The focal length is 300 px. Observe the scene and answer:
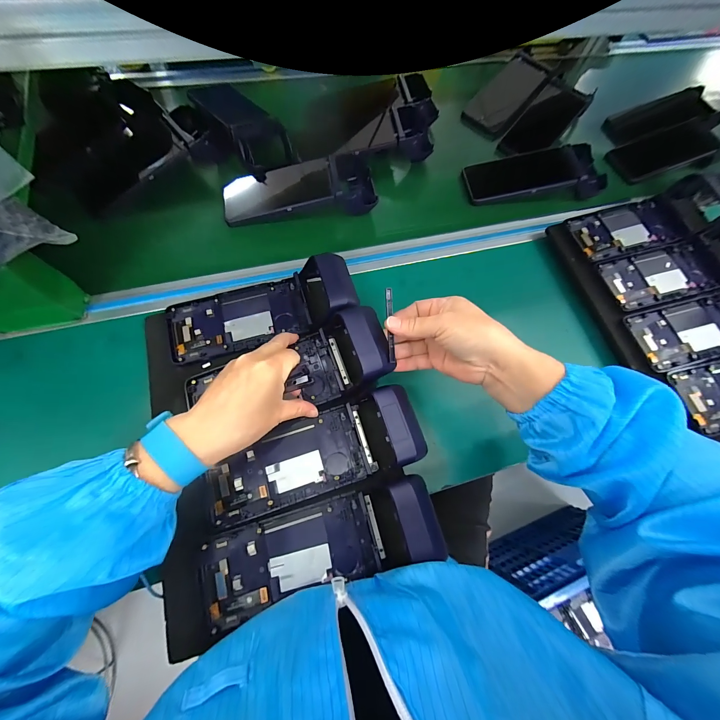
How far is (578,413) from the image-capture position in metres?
0.22

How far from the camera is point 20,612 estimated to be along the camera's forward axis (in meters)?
0.17

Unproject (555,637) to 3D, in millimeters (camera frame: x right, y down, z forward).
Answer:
(108, 154, 168)

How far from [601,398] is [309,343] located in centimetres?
27.2

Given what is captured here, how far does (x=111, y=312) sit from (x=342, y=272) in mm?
299

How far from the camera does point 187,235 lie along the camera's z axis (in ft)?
1.48

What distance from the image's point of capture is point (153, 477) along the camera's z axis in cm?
21.2

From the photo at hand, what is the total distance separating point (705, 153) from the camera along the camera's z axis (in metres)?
0.54

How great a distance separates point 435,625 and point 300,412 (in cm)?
19.5

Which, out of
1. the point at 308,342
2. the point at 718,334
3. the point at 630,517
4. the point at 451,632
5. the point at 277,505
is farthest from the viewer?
the point at 718,334

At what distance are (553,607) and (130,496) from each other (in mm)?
810

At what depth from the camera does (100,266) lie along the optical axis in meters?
0.40

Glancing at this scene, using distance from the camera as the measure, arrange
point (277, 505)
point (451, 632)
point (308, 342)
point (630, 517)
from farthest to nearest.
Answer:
point (308, 342)
point (277, 505)
point (630, 517)
point (451, 632)

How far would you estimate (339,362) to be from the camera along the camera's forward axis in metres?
0.35

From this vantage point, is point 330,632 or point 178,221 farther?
point 178,221

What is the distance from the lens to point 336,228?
18.29 inches

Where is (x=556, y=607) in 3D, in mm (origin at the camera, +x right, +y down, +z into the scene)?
(400, 504, 617)

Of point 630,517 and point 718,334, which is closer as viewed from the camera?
point 630,517

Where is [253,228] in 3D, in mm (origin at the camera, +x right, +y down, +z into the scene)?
(-168, -207, 479)

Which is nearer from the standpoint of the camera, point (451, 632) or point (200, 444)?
point (451, 632)

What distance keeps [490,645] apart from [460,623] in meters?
0.02

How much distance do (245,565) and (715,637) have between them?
321 millimetres

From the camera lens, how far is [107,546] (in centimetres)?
18.3
